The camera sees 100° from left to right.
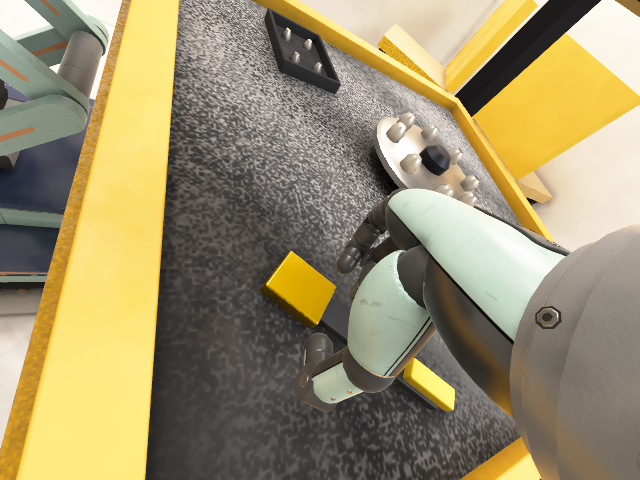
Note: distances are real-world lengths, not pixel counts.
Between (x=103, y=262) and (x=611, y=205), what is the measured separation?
2152 millimetres

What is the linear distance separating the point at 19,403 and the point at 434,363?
0.300 meters

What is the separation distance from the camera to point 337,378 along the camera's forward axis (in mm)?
112

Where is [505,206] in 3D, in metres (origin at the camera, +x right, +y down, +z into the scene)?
(0.408, -0.074, 0.589)

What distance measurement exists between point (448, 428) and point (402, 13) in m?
2.612

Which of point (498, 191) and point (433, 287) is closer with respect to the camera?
point (433, 287)

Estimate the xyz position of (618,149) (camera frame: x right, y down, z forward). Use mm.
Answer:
(1611, -489, 1446)

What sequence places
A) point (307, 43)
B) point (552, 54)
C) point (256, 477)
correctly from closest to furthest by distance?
point (256, 477) → point (307, 43) → point (552, 54)

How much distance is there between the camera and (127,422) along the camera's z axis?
0.116m

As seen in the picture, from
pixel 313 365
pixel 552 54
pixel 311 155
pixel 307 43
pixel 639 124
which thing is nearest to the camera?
pixel 313 365

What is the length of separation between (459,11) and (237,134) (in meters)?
2.700

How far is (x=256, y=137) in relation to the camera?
288 mm

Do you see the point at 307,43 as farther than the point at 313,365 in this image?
Yes

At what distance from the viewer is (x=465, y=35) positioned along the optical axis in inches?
88.04

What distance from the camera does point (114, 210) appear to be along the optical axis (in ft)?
0.511

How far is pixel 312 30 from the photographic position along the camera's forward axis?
510 millimetres

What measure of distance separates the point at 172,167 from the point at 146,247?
0.301 ft

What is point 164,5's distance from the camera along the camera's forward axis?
27.9 centimetres

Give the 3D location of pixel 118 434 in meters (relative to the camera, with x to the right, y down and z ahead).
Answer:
(-0.085, 0.082, 0.113)

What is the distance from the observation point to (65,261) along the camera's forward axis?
0.194 m

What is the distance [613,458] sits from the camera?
0.104ft

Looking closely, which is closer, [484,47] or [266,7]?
[266,7]

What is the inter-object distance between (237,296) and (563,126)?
5.423ft
